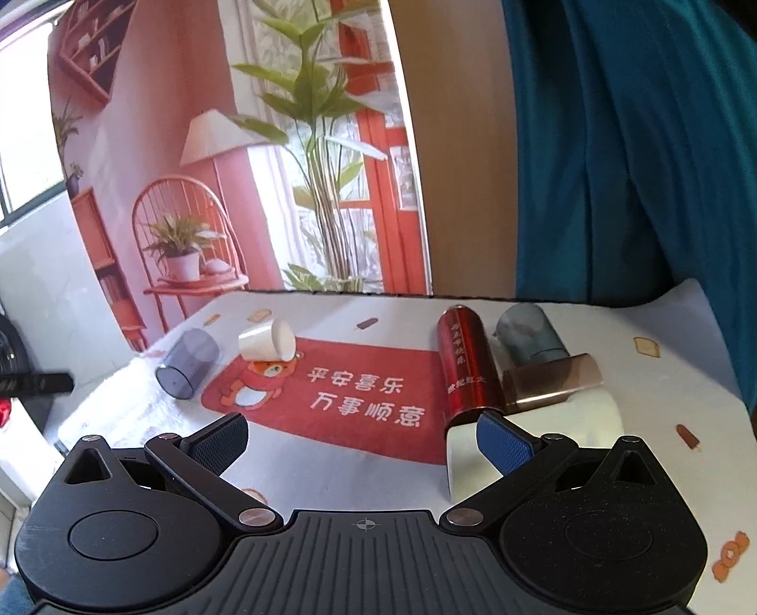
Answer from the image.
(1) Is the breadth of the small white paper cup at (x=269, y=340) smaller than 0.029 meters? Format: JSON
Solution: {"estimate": false}
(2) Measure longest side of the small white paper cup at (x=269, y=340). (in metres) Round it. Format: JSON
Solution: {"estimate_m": 0.08}
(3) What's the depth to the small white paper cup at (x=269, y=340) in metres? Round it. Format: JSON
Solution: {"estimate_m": 0.47}
